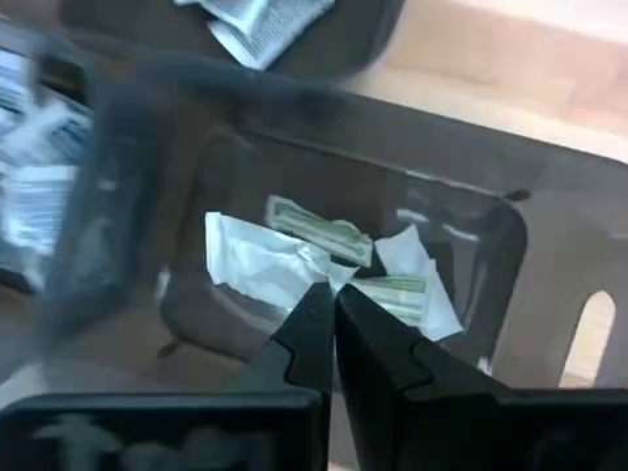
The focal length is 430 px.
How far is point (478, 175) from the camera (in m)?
0.204
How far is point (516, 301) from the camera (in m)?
0.207
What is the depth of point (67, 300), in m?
0.162
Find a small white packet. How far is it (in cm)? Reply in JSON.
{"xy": [336, 236], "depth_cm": 21.1}
